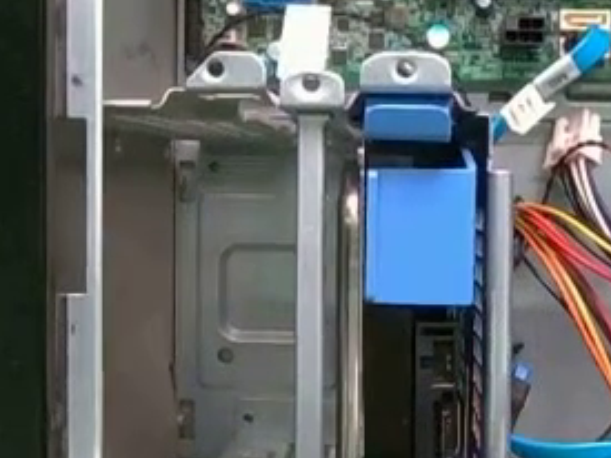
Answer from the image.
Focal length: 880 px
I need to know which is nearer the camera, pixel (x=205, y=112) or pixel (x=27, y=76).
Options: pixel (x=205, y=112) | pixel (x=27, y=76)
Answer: pixel (x=27, y=76)
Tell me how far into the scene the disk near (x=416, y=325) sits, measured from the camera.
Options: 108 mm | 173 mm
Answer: 173 mm
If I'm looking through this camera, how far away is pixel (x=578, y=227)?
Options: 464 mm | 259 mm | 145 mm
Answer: 259 mm
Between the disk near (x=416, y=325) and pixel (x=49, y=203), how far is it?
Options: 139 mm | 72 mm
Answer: 72 mm
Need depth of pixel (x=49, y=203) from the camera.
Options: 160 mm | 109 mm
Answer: 160 mm
